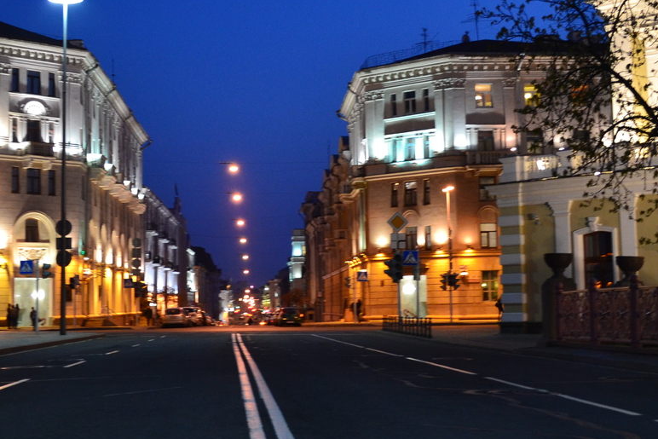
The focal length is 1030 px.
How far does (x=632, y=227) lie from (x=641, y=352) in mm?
14268

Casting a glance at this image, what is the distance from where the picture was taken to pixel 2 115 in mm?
70921

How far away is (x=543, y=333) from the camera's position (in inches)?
1130

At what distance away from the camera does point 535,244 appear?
38823mm

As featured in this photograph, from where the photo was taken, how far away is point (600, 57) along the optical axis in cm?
2048

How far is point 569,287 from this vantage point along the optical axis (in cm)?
2961

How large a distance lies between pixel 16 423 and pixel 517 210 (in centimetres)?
2997

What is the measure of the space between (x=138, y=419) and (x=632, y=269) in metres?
21.9

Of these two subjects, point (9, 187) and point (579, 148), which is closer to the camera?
point (579, 148)

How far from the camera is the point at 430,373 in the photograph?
59.1 feet

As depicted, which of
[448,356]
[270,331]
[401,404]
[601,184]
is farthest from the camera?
[270,331]

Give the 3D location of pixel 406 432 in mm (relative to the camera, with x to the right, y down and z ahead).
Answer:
(726, 2006, 9853)

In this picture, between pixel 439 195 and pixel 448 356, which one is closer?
pixel 448 356

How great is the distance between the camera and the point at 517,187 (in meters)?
38.8

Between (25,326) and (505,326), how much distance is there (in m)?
38.7

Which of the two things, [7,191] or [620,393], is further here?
[7,191]

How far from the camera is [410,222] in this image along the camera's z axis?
7906 centimetres

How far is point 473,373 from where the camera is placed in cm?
1799

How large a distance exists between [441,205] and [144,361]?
5566 centimetres

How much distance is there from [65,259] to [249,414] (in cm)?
3377

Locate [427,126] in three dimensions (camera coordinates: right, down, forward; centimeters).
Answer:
(759, -718, 7951)

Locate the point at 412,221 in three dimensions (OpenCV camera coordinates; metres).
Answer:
(6.34, 0.11, 79.00)

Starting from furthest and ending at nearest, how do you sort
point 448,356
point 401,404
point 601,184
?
1. point 601,184
2. point 448,356
3. point 401,404
